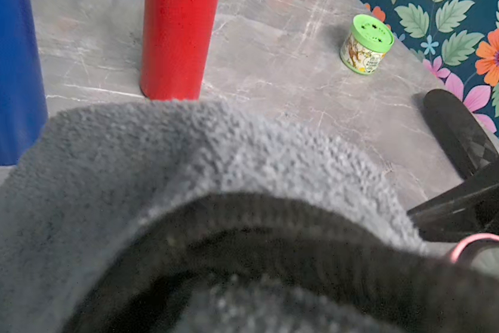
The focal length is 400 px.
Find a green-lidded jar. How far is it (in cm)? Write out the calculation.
Pixel: (367, 46)
Endpoints: (349, 67), (380, 21)
Span in the image = √((380 - 349)² + (67 - 21)²) = 55 px
Physical span ≈ 8.2 cm
Distance = focal length · physical span / span in the image = 400 · 8.2 / 55 = 59.6 cm
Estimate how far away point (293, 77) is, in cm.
55.3
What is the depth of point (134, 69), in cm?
45.4
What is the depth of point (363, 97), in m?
0.584
